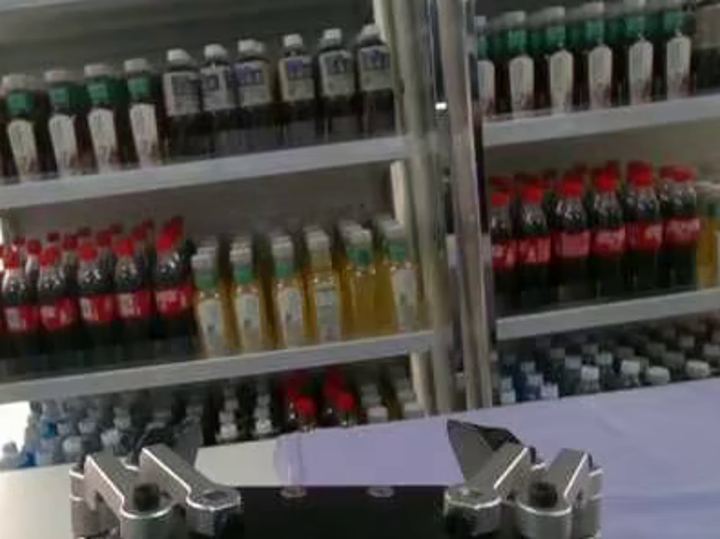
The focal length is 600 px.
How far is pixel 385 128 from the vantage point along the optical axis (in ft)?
3.735

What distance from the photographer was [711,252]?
48.29 inches

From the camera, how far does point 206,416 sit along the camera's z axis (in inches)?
48.08

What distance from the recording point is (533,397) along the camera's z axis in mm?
1219

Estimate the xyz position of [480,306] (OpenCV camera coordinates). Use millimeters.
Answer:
(194, 62, 1023)

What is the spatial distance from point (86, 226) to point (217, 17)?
555 millimetres

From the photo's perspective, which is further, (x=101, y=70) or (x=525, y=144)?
(x=525, y=144)

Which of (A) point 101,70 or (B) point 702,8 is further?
(B) point 702,8

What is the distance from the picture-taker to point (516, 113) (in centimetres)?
115.9

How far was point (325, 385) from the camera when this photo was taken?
4.028ft

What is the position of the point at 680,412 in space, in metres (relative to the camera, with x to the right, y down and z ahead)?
(0.284, 0.128, 0.569)

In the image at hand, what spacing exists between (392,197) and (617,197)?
1.577ft

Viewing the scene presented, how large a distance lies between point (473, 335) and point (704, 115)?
0.600 m

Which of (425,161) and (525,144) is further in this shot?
(525,144)

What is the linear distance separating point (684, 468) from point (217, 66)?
36.29 inches

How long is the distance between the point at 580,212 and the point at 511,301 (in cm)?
20.7

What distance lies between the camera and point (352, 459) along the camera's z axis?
52.7 centimetres

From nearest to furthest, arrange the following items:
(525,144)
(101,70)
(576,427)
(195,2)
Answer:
(576,427), (101,70), (195,2), (525,144)

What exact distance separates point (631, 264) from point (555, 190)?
20.0 centimetres

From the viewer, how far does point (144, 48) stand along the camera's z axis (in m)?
1.294

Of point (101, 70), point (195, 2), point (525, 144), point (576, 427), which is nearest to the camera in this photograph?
point (576, 427)

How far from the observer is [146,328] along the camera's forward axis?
1.075m

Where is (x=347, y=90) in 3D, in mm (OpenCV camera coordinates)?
(-27, -326, 1110)
